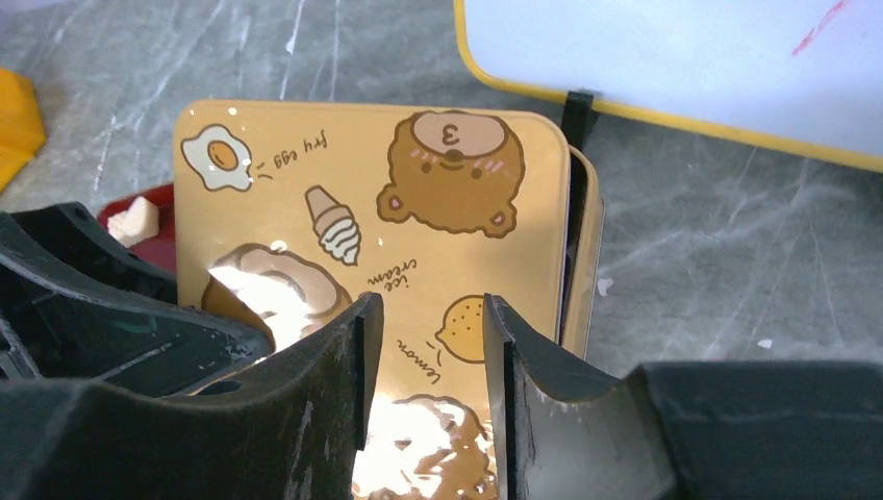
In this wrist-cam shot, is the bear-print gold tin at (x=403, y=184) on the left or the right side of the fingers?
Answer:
Left
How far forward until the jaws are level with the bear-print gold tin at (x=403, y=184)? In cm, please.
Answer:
4.7 cm
